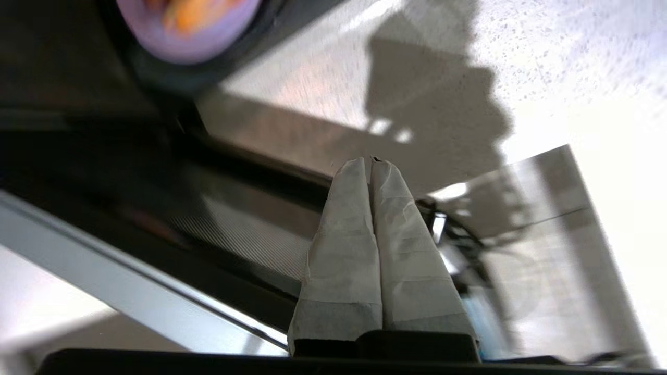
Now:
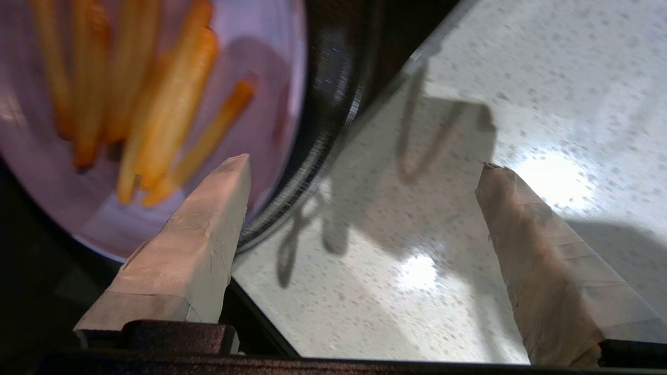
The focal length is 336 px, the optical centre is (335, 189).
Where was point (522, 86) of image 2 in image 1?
[362, 46]
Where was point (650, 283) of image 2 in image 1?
[386, 152]
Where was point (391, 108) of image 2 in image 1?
[307, 37]
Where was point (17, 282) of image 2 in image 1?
[88, 53]
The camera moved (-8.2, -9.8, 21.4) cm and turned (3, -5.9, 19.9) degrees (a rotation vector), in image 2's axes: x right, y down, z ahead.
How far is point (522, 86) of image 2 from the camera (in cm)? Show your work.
Match in image 1: (362, 46)
Lens distortion: small
With the camera's turn undone = (362, 46) rotated by (-3, 5.9, -19.9) degrees = (349, 59)
Shift in x = 349 - 522 = -173 px
Pixels from centre = 349 - 335 = 14 px
Depth = (focal length * move right - pixels from centre * move ahead) / shift = (336 * (-8.2) - 14 * 21.4) / (-173) = (-2755.2 - 299.6) / (-173) = -3054.8 / (-173) = 17.7 cm
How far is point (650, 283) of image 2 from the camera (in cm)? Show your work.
Match in image 1: (386, 152)
Lens distortion: small
With the camera's turn undone = (386, 152) rotated by (-3, 5.9, -19.9) degrees = (408, 148)
Shift in x = 408 - 650 = -242 px
Pixels from centre = 408 - 335 = 73 px
Depth = (focal length * move right - pixels from centre * move ahead) / shift = (336 * (-8.2) - 73 * 21.4) / (-242) = (-2755.2 - 1562.2) / (-242) = -4317.4 / (-242) = 17.8 cm
